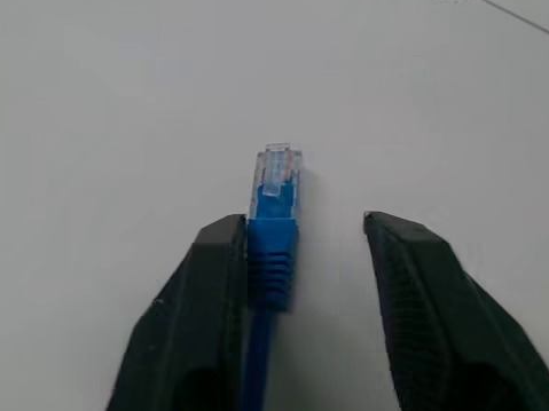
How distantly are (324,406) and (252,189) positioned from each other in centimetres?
5.3

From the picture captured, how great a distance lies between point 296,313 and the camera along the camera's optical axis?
4.06 inches

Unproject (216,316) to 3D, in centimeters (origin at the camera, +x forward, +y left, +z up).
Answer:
(6.5, 0.8, -1.6)

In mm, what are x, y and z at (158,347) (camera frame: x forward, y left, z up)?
(63, 16, -20)

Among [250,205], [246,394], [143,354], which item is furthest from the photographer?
[250,205]

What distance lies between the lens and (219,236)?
8.0cm

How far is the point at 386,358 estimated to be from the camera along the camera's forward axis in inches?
3.73

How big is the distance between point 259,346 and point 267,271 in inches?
0.60

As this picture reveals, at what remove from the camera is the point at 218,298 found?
0.067 metres

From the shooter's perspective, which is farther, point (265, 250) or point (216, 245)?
point (265, 250)

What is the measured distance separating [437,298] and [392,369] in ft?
0.090

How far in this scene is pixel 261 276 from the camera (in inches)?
3.84

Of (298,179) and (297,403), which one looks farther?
(298,179)

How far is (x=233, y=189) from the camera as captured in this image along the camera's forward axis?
124 millimetres

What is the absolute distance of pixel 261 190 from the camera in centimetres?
11.2

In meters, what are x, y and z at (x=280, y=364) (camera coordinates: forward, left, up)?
(0.096, -0.001, -0.033)

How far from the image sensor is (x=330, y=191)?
0.410 ft

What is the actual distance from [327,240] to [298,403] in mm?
40

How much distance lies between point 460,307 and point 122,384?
0.157 feet

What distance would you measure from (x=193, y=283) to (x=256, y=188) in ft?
0.161

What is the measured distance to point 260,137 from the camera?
0.134 metres

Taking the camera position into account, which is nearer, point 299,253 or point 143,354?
point 143,354

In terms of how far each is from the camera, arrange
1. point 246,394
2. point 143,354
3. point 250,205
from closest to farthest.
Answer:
point 143,354 < point 246,394 < point 250,205
